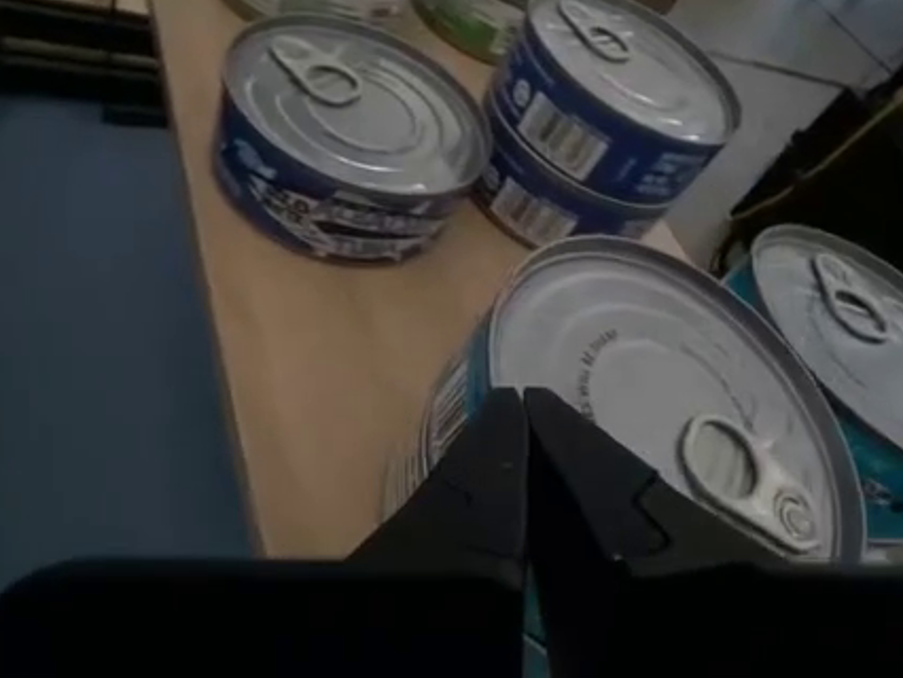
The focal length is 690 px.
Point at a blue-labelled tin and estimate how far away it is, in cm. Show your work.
Location: (617, 98)
Edge pixels: (522, 29), (707, 164)
Span in pixels = √((707 − 522)² + (164 − 29)²) = 229 px
Actual span ≈ 7.4 cm
Distance = focal length × actual span / span in pixels = 690 × 7.4 / 229 = 22.3 cm
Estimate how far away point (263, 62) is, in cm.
20.7
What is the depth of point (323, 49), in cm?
22.5
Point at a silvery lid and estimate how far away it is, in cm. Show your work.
Location: (363, 109)
Edge pixels: (234, 43), (480, 167)
Span in pixels = √((480 − 234)² + (167 − 43)²) = 275 px
Actual span ≈ 8.2 cm
Distance = focal length × actual span / span in pixels = 690 × 8.2 / 275 = 20.6 cm
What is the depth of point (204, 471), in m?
0.303
